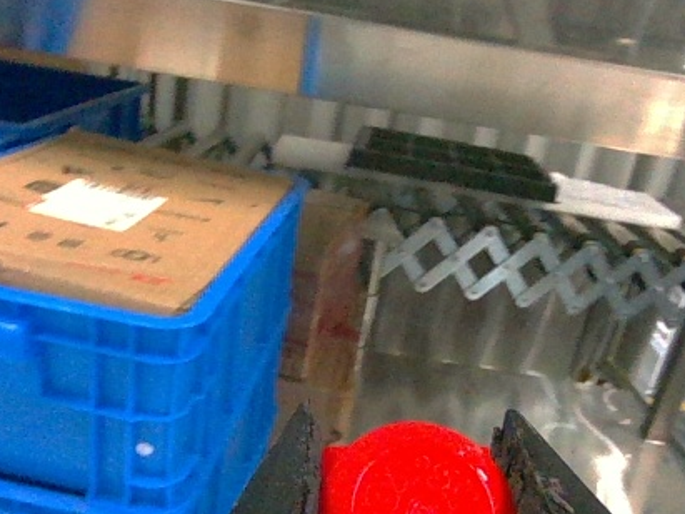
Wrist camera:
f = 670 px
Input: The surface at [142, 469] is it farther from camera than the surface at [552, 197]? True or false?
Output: false
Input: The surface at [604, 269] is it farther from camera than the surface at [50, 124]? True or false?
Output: true
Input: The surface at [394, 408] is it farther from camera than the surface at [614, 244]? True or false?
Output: false
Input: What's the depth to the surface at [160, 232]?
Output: 0.60 m
